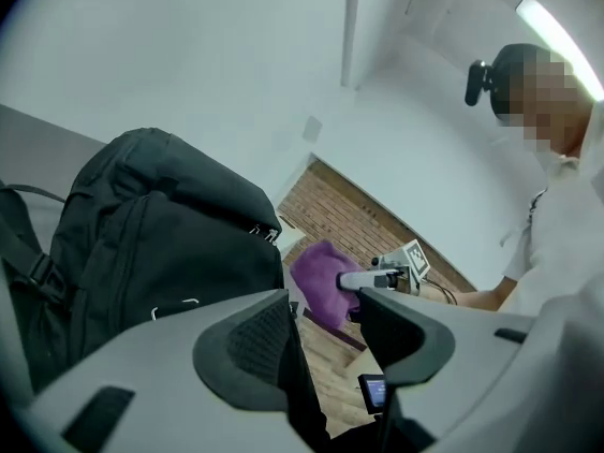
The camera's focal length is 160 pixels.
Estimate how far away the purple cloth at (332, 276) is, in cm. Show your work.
Actual size: about 8.3 cm
Opposite edges: (309, 303), (349, 258)
Apparent size = sqrt((349 - 309)^2 + (303 - 258)^2) = 60 px
Depth = focal length * actual size / apparent size = 160 * 8.3 / 60 = 22.1 cm
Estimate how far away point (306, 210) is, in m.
1.662
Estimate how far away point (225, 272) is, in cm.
16.8
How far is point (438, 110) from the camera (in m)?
1.477
